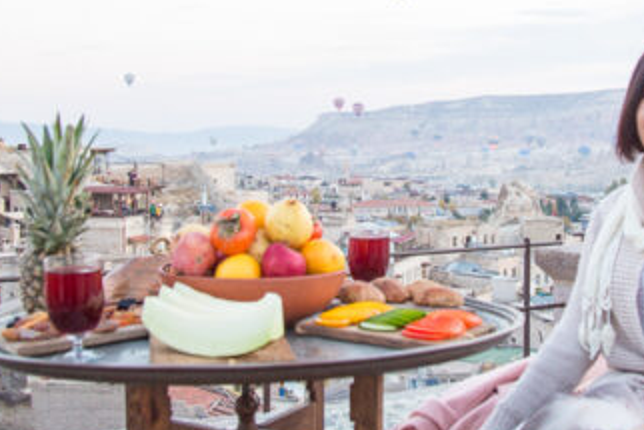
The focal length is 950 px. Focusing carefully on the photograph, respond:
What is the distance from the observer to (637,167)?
107 inches

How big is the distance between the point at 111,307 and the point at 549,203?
107 feet

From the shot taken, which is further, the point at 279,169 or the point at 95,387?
the point at 279,169

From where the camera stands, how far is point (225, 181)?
185 ft

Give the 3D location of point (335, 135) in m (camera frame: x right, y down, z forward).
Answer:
(1.04, -6.04, 71.46)

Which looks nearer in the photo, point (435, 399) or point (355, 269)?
point (355, 269)

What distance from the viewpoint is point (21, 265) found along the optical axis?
2.84 m

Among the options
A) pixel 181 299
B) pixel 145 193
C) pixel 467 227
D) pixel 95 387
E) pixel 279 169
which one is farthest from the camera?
pixel 279 169

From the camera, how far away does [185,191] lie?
5054 cm

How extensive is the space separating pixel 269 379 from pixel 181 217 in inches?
1731

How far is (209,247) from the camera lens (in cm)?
256

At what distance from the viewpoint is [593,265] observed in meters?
2.72

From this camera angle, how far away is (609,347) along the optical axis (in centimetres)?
266

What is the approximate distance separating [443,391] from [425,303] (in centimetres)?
172

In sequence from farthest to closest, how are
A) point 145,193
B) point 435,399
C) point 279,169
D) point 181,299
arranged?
point 279,169 → point 145,193 → point 435,399 → point 181,299

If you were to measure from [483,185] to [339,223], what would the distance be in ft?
64.1

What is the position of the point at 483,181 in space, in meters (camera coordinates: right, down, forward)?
(10.18, -2.15, 59.49)

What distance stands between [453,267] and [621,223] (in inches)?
1201

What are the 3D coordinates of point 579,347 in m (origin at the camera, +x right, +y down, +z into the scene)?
(0.74, 0.38, 2.74)

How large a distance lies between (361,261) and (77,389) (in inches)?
974

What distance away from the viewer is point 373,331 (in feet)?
7.56

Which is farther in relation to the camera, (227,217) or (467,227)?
(467,227)

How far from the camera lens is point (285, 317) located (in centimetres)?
251
